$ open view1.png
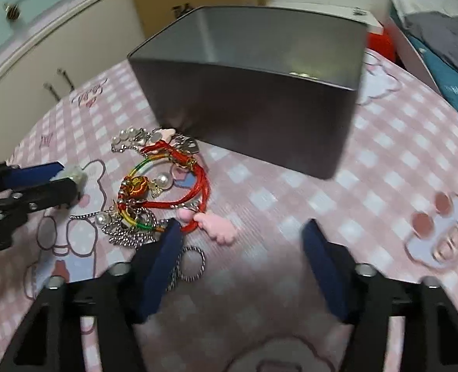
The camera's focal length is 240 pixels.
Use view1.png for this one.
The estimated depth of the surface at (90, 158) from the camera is 183 mm.
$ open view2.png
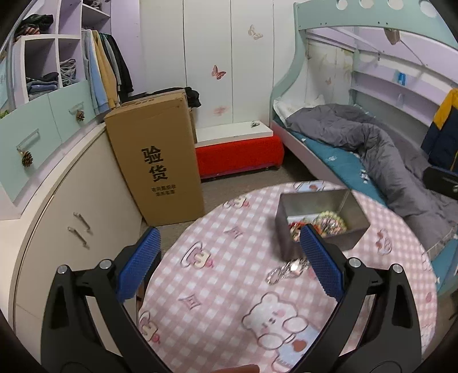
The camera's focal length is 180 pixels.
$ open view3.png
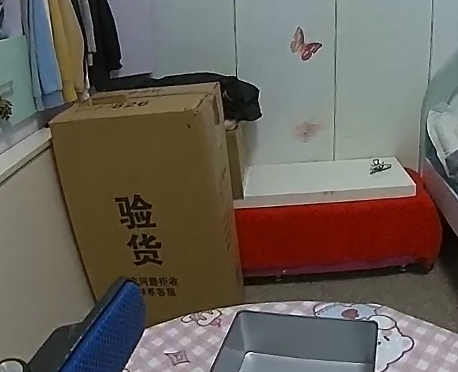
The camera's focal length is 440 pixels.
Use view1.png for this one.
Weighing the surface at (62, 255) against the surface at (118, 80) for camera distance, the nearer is the surface at (62, 255).
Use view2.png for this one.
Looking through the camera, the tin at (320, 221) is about 295 mm away.
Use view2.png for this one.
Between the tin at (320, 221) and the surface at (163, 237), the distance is 1070 mm.
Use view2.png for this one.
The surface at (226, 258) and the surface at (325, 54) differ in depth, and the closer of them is the surface at (226, 258).
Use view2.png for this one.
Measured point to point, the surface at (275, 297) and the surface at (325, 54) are 2056 mm apart.
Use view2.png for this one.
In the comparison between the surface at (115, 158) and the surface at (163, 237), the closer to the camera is the surface at (115, 158).
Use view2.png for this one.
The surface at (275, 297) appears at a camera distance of 202 mm.
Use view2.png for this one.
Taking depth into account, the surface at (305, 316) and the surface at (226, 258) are 155 mm apart.
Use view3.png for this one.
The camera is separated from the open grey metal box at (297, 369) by 428 mm.
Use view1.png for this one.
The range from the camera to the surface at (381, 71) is 177 mm.
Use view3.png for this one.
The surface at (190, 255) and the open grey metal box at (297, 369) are 811 mm apart.
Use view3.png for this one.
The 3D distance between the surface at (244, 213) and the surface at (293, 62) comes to 624 mm.
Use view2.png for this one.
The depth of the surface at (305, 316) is 171 mm.
